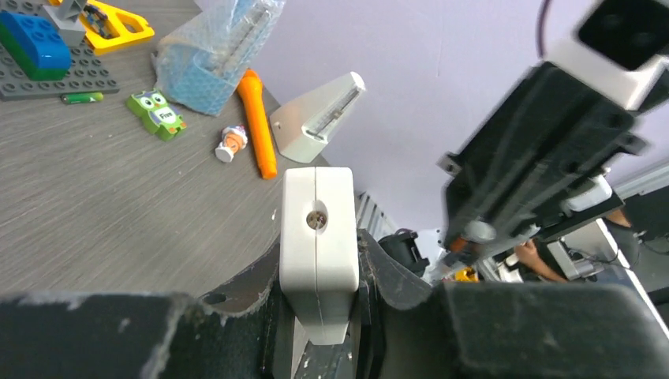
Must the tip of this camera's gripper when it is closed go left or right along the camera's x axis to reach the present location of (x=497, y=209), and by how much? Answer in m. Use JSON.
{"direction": "right", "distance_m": 0.091}

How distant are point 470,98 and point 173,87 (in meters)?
0.573

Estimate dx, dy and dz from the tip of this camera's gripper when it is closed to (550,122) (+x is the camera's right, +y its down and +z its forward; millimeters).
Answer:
(127, -57, 44)

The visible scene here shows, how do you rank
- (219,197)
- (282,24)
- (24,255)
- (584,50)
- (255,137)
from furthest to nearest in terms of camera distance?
(282,24)
(255,137)
(219,197)
(24,255)
(584,50)

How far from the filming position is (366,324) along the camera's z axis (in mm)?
84

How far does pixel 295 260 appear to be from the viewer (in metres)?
0.085

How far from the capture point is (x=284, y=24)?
744mm

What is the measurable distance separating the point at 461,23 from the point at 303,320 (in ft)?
2.335

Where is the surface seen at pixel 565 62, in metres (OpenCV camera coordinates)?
(0.137, -0.076, 0.201)

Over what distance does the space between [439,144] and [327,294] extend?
74.5 cm

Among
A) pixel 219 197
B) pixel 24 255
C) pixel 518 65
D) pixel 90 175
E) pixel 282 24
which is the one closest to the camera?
pixel 24 255

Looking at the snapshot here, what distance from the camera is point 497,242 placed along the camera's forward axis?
0.181 metres

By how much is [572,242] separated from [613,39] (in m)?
0.908

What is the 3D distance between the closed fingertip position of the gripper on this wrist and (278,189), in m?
0.474

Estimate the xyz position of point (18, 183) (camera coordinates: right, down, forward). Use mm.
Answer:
(-292, -6, 312)

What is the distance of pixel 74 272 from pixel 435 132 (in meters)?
0.688

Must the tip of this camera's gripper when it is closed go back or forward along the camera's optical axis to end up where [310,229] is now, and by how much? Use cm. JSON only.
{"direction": "back", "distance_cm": 6.2}

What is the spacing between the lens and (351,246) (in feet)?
0.280

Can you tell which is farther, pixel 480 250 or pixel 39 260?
pixel 39 260

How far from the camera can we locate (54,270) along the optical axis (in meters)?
0.298

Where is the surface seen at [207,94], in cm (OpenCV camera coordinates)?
(-19.7, -14.9, 52.8)

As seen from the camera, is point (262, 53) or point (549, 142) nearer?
point (549, 142)

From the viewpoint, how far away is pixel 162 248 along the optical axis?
38.7 cm

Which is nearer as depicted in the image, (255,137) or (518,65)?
(255,137)

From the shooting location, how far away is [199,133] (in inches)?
20.97

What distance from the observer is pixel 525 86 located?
0.688 feet

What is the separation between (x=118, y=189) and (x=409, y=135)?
59.6 cm
